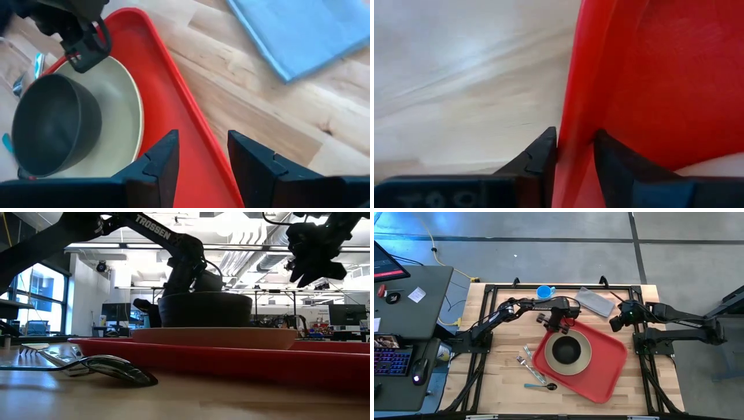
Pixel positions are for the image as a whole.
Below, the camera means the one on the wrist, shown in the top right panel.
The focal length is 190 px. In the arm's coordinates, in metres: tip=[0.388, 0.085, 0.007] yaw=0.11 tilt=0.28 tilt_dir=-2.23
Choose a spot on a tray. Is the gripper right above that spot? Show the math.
Tray: pixel (573, 150)
Going straight down, the gripper lands at: (577, 138)
Error right in the image ≈ -0.001 m
Error up in the image ≈ -0.002 m
Image right, in the arm's axes = (cos(yaw), sin(yaw)) = (cos(0.11), sin(0.11)) = (0.994, 0.110)
Image up, in the arm's axes = (-sin(yaw), cos(yaw)) = (-0.110, 0.994)
Move = error right × image right + error up × image up = -0.001 × (0.994, 0.110) + (-0.002) × (-0.110, 0.994) = (-0.001, -0.002) m
New position = tip + move = (0.388, 0.085) + (-0.001, -0.002) = (0.387, 0.083) m
Length of the move = √((-0.001)² + (-0.002)²) = 0.002 m
Lined up (within 0.02 m)? 0.002 < 0.02, so yes
